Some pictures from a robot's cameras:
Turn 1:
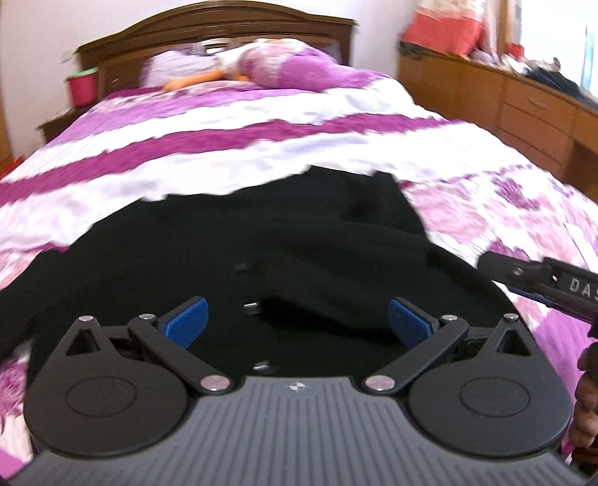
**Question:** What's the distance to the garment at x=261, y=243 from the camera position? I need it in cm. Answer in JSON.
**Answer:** {"value_cm": 28.7}

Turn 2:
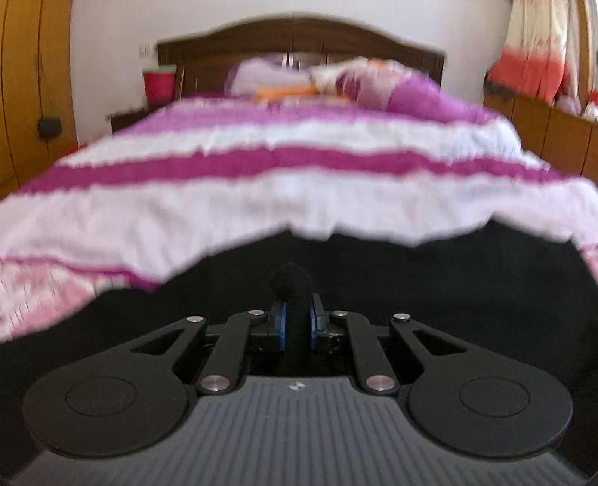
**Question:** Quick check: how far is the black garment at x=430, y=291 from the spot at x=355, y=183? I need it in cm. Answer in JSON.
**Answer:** {"value_cm": 18.9}

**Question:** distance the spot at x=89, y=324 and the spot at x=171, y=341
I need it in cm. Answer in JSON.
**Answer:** {"value_cm": 12.5}

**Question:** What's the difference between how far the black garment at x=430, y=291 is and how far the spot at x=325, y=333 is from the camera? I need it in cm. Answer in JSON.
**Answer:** {"value_cm": 9.6}

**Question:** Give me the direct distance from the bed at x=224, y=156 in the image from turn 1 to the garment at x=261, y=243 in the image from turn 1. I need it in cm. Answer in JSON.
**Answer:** {"value_cm": 22.9}

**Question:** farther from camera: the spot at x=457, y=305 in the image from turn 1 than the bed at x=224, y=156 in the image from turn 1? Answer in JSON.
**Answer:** {"value": false}

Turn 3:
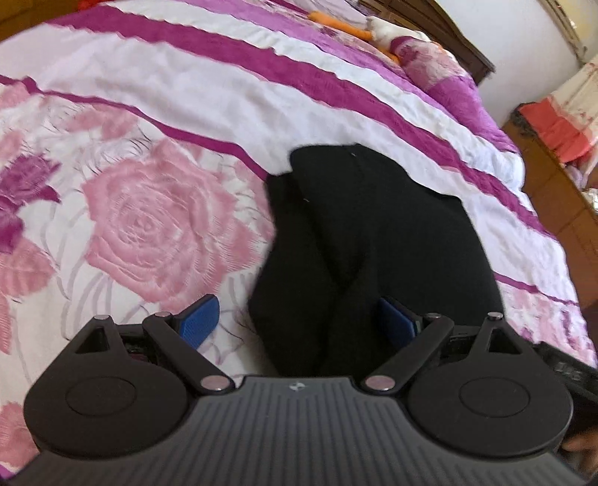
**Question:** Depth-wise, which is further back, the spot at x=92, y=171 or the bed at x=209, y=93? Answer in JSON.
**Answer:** {"value": "bed at x=209, y=93"}

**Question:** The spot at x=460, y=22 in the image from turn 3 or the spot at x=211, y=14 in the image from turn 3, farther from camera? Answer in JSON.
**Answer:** {"value": "spot at x=460, y=22 in the image from turn 3"}

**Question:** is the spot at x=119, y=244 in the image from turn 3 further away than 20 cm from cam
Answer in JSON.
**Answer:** {"value": false}

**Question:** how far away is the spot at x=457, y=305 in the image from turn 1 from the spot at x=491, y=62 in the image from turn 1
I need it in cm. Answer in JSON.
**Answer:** {"value_cm": 210.3}

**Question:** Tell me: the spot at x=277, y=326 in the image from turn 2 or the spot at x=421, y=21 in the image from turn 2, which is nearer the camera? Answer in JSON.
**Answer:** {"value": "spot at x=277, y=326 in the image from turn 2"}

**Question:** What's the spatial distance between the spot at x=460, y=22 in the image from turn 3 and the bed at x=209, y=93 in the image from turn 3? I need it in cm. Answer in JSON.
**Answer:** {"value_cm": 216.5}

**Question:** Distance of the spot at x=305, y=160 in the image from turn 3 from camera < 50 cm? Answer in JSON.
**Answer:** {"value": true}

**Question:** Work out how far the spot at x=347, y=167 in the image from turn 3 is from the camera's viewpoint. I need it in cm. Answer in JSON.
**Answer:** {"value_cm": 23.1}

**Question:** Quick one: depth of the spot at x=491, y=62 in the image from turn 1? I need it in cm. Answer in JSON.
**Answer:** {"value_cm": 134.2}

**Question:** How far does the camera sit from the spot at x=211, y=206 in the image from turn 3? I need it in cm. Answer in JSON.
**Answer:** {"value_cm": 18.2}

